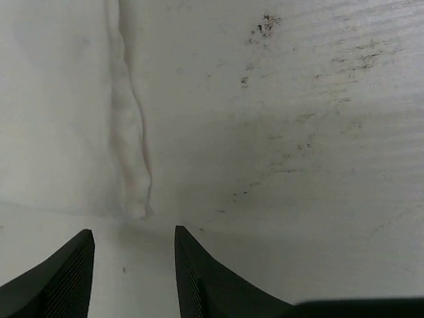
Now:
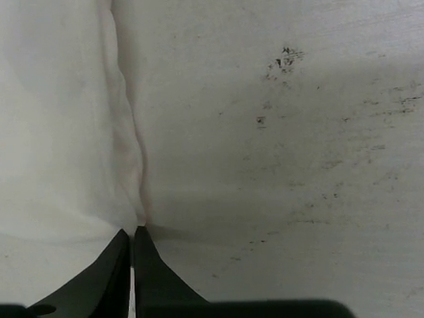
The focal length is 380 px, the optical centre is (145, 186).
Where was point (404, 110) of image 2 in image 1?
[365, 65]
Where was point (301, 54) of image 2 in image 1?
[279, 20]
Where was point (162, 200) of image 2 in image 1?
[155, 159]
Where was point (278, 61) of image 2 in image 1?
[259, 26]
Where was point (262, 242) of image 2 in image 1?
[245, 193]
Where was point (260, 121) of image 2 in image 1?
[243, 81]
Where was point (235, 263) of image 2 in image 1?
[220, 215]
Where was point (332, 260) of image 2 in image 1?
[306, 206]
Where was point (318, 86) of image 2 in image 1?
[294, 48]
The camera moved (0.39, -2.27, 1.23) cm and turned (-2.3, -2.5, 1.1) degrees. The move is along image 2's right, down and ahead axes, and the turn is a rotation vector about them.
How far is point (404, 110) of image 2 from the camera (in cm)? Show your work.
Match in image 1: (365, 65)
Lens distortion: small
Without the rotation = (365, 65) rotated by (2.3, 2.5, -1.1) degrees = (388, 40)
Parallax in y = 40 - 110 = -70 px
Pixels from centre = 40 - 186 = -146 px
Depth = (focal length * move down - pixels from centre * move ahead) / parallax = (380 * (-2.27) - (-146) * 1.23) / (-70) = (-862.6 - (-179.58)) / (-70) = -683.02 / (-70) = 9.8 cm
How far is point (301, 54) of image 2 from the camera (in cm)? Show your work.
Match in image 1: (279, 20)
Lens distortion: small
Without the rotation = (279, 20) rotated by (2.3, 2.5, -1.1) degrees = (297, -4)
Parallax in y = -4 - 54 = -58 px
Pixels from centre = -4 - 186 = -190 px
Depth = (focal length * move down - pixels from centre * move ahead) / parallax = (380 * (-2.27) - (-190) * 1.23) / (-58) = (-862.6 - (-233.7)) / (-58) = -628.9 / (-58) = 10.8 cm
